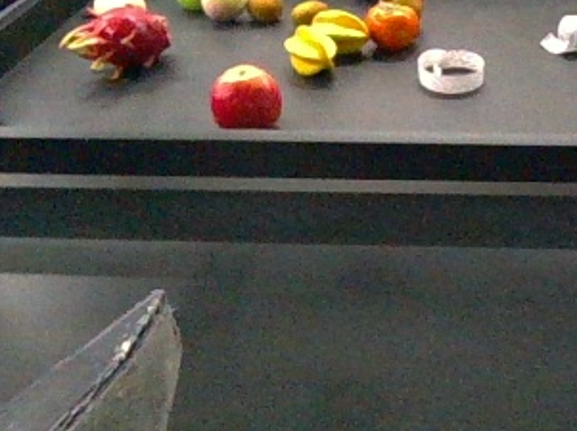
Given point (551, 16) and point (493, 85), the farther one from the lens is point (551, 16).
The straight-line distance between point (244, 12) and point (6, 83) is 0.42 m.
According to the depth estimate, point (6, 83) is 1.27 m from the camera.
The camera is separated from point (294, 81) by 1.18 m.
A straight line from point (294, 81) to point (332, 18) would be 0.14 m long.
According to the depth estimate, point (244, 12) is 1.42 m from the camera.
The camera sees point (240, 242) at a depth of 0.86 m.
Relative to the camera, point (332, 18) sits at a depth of 1.23 m.
